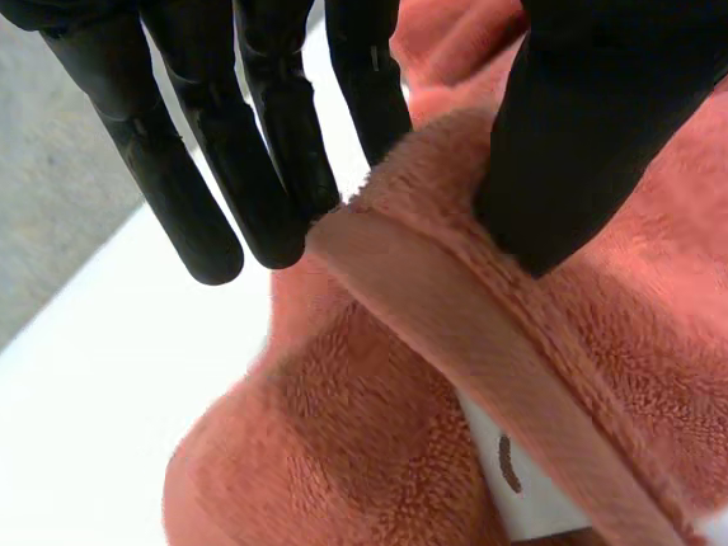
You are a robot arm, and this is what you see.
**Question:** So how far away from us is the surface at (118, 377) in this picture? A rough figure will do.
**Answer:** 37 centimetres or so.

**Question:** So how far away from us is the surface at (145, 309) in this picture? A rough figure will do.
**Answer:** 42 centimetres or so.

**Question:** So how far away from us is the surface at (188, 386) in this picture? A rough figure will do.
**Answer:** 33 centimetres or so.

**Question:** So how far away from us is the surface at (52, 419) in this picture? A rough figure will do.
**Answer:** 38 centimetres or so.

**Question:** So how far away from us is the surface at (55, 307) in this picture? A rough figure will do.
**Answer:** 53 centimetres or so.

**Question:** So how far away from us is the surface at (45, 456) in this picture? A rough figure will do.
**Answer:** 35 centimetres or so.

